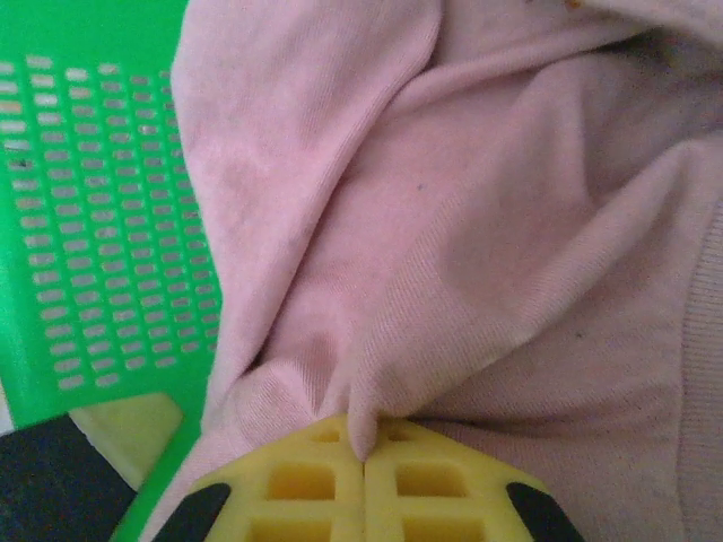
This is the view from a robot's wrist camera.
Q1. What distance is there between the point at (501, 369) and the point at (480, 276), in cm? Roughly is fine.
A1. 2 cm.

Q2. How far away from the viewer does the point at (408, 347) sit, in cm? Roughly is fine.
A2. 8 cm.

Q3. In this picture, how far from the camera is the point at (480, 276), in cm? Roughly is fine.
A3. 8 cm.

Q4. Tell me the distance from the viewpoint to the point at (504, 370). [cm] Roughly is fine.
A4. 9 cm.

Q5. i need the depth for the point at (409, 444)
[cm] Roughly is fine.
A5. 8 cm.

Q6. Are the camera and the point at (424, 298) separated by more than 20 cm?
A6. No.

